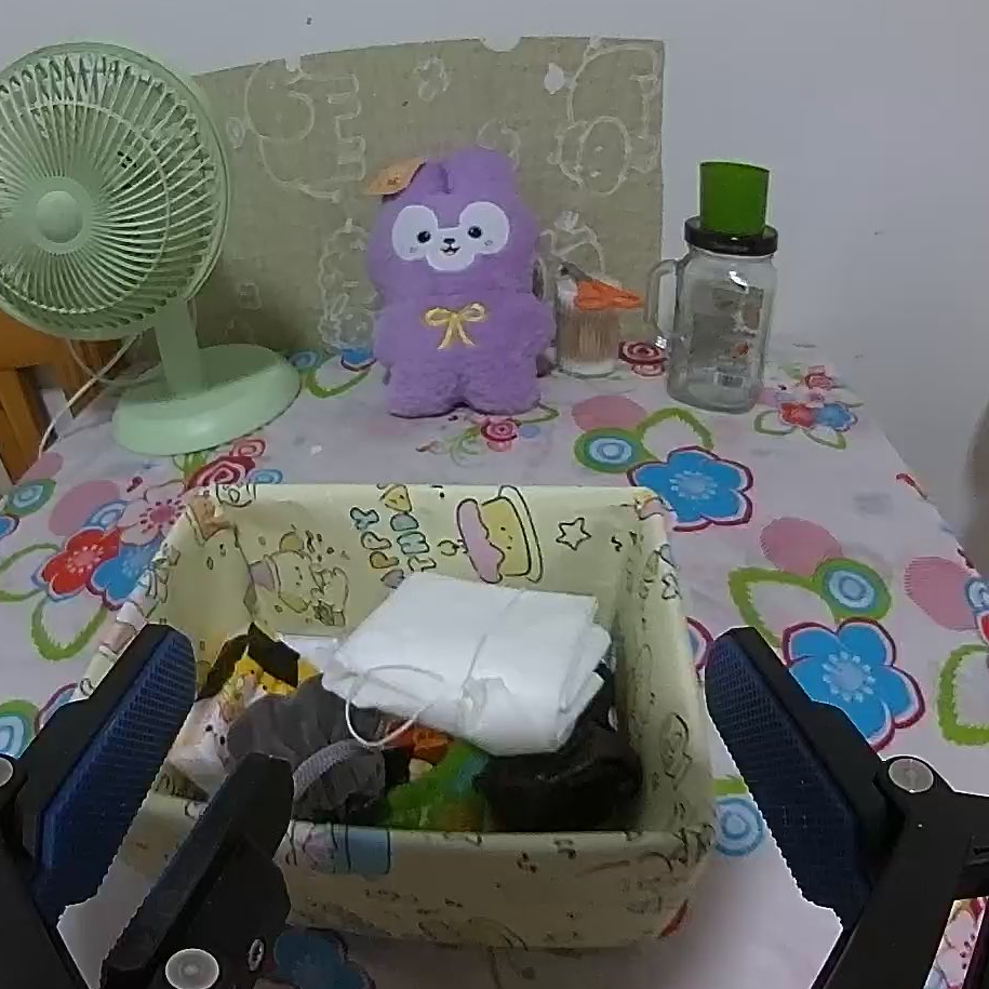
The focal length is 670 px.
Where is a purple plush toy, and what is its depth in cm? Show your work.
Location: (463, 330)
Opposite edges: (377, 289), (531, 277)
Span in pixels = √((531 - 377)² + (289 - 277)²) = 154 px
True span ≈ 12.0 cm
Depth = focal length × true span / span in pixels = 670 × 12.0 / 154 = 52.2 cm
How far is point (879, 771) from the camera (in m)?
0.065
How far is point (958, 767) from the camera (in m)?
0.212
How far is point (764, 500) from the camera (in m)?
0.391
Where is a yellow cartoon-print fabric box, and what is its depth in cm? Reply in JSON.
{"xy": [301, 559], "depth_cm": 28.8}
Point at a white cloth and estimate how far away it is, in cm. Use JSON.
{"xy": [493, 666], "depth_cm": 20.7}
